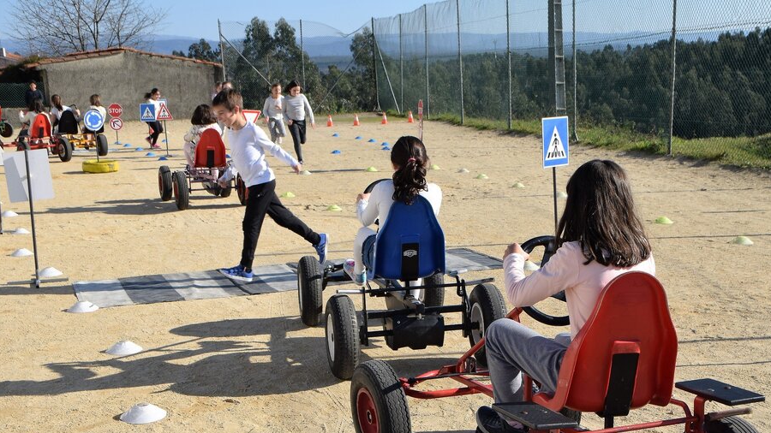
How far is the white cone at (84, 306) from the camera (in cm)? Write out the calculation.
Edge pixels: (66, 309), (98, 308)
Real size ≈ 26.8 cm
Apparent size = √((98 − 66)² + (309 − 308)²) = 32 px
Focal length ≈ 900 px
Depth = focal length × real size ÷ apparent size = 900 × 26.8 ÷ 32 = 753.8 cm
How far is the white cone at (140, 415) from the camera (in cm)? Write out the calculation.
Edge pixels: (119, 416), (167, 413)
Real size ≈ 27.1 cm
Apparent size = √((167 − 119)² + (416 − 413)²) = 48 px
Depth = focal length × real size ÷ apparent size = 900 × 27.1 ÷ 48 = 508.1 cm
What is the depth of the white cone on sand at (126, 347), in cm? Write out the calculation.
Edge pixels: (105, 353), (140, 345)
Real size ≈ 25.1 cm
Apparent size = √((140 − 105)² + (353 − 345)²) = 36 px
Depth = focal length × real size ÷ apparent size = 900 × 25.1 ÷ 36 = 627.5 cm
